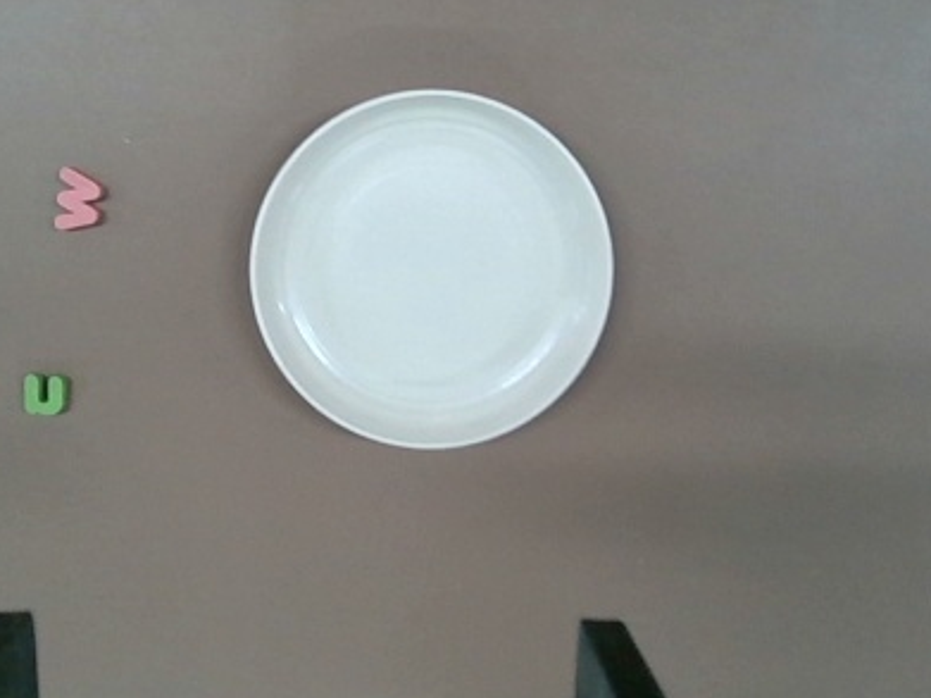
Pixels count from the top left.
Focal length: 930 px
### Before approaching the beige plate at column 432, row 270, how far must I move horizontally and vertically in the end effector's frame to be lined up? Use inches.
right by 1.8 in; up by 1.4 in

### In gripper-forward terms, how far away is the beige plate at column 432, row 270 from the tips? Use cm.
roughly 36.6 cm

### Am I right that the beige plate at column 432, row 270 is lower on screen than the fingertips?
no

